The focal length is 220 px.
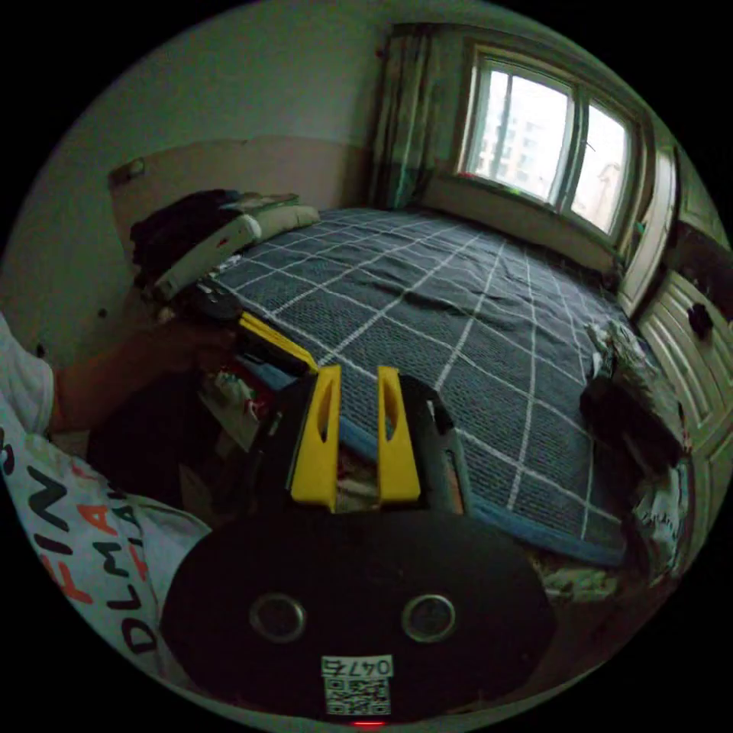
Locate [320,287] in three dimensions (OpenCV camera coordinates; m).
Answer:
(-0.142, -0.253, 0.612)

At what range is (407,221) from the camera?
1338 mm

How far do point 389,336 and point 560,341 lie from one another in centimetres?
64.4

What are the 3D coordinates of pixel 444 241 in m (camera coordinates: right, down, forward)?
(0.451, -0.759, 1.084)

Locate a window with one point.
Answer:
(550, 144)

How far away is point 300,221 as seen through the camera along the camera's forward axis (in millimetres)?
1037

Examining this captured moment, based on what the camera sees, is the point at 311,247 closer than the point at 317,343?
No

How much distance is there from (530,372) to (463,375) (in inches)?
8.65

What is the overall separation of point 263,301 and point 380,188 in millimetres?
1842

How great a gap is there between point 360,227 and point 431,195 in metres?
1.214

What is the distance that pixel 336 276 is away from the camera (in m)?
0.662

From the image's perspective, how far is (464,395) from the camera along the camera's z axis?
1.357ft

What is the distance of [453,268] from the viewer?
825 mm

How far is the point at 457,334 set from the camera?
0.536m

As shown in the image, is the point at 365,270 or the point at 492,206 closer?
the point at 365,270

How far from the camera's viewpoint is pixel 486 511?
10.61 inches

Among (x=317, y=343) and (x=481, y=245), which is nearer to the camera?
(x=317, y=343)

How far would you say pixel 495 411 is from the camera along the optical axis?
15.47 inches
